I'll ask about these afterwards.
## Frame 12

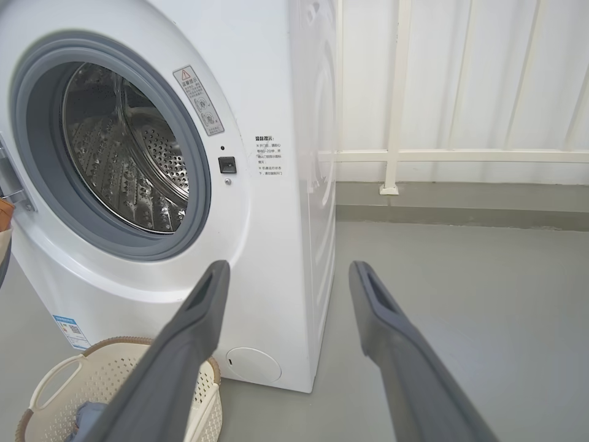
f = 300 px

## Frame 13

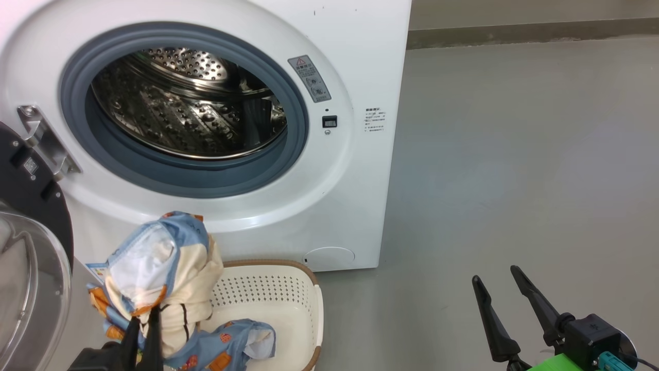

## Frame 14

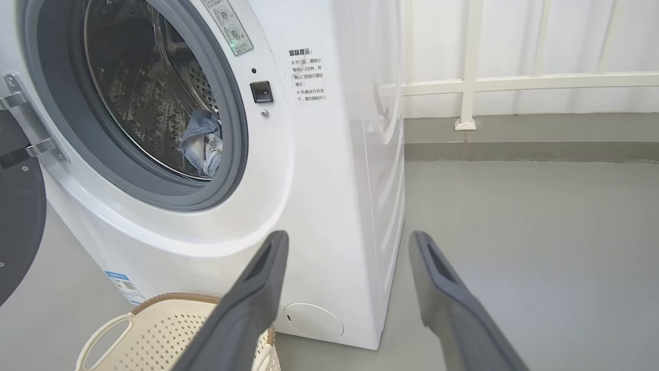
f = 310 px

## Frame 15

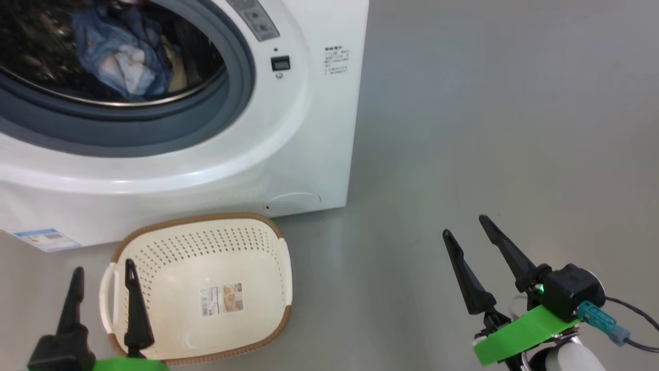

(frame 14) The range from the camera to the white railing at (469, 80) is 908 mm.
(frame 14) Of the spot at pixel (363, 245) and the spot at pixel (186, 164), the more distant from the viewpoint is the spot at pixel (186, 164).
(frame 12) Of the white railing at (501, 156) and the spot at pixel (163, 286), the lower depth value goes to the spot at pixel (163, 286).
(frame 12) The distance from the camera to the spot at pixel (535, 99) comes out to 914 mm.
